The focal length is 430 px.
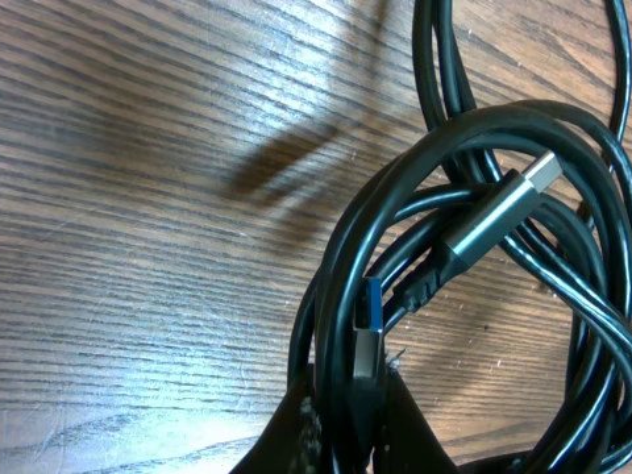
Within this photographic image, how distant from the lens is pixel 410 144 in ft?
0.482

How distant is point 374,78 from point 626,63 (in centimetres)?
10.9

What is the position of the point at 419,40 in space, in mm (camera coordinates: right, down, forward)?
(30, -56, 120)

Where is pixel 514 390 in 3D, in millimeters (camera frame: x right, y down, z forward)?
(94, 73, 193)

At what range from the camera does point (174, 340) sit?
14.4 cm

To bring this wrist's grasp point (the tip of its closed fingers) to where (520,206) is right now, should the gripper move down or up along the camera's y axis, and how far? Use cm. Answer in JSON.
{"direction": "up", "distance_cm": 4.1}

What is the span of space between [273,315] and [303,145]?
5.9 cm

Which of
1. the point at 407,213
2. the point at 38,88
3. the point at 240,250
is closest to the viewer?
the point at 407,213

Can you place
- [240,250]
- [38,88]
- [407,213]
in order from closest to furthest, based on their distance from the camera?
[407,213]
[38,88]
[240,250]

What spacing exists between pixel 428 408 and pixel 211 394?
9.2 centimetres

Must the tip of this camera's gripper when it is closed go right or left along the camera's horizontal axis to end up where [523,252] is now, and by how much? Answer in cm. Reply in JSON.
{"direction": "right", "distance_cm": 4.3}

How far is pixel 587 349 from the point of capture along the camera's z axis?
0.384ft

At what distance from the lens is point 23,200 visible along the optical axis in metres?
0.123

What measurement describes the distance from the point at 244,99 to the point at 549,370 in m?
0.184

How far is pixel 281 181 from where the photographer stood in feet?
0.456

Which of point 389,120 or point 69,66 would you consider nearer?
point 69,66

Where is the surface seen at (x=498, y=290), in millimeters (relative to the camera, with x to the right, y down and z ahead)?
(77, 23, 174)

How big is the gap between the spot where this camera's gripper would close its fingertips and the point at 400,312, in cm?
2.0

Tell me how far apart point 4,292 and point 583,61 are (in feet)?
0.692

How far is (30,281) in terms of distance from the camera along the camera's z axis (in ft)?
0.424

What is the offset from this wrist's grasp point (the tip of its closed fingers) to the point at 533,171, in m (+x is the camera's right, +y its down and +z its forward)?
(0.042, -0.049, 0.001)

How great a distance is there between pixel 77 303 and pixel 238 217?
53mm

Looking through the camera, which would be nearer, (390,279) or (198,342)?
(390,279)

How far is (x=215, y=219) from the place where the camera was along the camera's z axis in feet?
0.450

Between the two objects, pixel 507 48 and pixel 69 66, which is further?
pixel 507 48

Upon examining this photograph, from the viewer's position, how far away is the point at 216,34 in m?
0.124

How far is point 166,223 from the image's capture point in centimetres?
13.4
